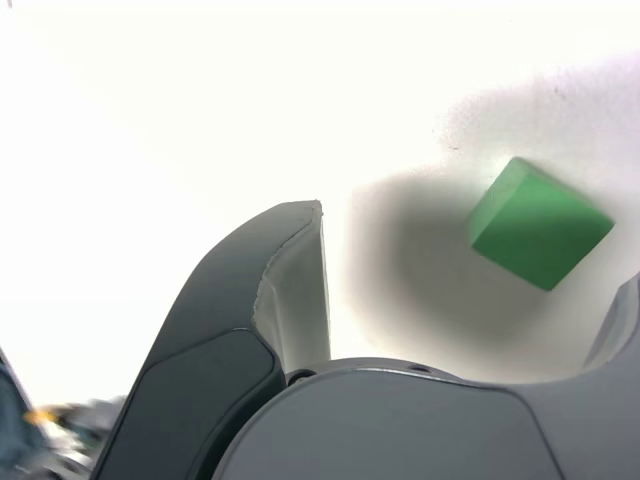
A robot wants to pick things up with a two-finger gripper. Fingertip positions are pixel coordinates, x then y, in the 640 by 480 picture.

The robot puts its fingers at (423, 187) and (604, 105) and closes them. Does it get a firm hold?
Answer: No

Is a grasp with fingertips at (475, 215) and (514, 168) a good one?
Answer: No

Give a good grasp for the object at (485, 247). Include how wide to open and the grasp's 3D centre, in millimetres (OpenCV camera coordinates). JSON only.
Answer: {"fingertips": [[479, 275], [578, 134]], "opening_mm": 80, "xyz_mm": [101, -14, 189]}

